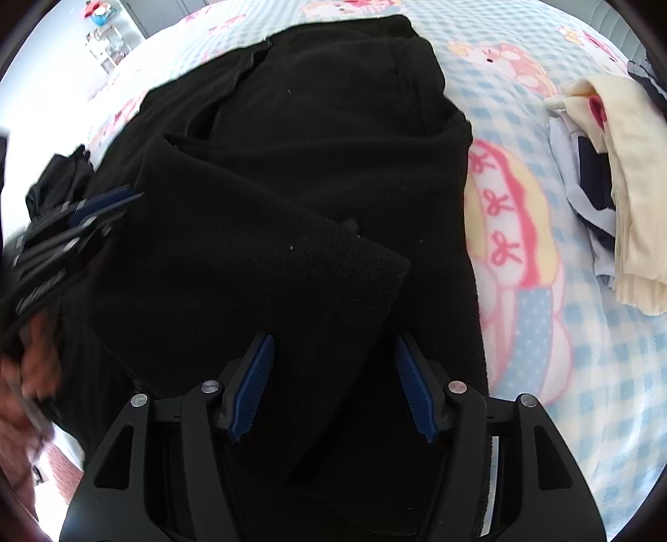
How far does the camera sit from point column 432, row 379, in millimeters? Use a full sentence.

The camera is separated from point column 432, row 379 by 75 mm.

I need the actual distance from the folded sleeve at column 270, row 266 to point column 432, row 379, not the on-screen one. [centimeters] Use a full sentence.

As the crow flies, the folded sleeve at column 270, row 266 to point column 432, row 379 is 8.7 cm.

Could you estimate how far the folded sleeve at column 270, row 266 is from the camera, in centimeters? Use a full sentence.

The folded sleeve at column 270, row 266 is at a depth of 12.1 cm.

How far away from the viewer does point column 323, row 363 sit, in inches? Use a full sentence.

Relative to the camera, point column 323, row 363 sits at a depth of 4.4 in.

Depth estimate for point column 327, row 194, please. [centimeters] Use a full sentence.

The range from the camera to point column 327, row 194 is 14.0 cm.

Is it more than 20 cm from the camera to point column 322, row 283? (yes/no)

no

